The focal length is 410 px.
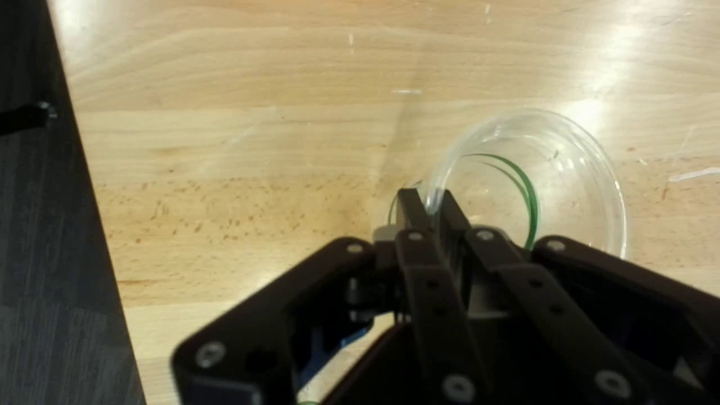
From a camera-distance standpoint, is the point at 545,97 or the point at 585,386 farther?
the point at 545,97

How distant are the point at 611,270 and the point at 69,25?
0.27 metres

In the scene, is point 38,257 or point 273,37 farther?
point 38,257

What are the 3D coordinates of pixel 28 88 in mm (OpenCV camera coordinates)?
(-780, -272, 969)

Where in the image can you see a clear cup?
(554, 185)

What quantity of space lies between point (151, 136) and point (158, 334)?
0.435ft

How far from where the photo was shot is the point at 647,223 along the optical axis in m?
0.27

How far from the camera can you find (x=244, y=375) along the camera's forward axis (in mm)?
74

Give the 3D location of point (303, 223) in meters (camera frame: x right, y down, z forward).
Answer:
(-0.036, 0.012, 0.259)

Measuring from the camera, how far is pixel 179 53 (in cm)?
22.6

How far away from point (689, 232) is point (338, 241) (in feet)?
0.90

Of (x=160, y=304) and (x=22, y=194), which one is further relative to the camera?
(x=22, y=194)

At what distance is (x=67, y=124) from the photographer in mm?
1002

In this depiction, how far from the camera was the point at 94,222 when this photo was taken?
107.7 cm

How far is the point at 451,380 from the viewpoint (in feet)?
0.22

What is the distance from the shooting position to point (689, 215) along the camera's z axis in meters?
0.27

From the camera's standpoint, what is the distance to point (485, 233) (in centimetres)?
12.6

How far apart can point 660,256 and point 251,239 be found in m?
0.28
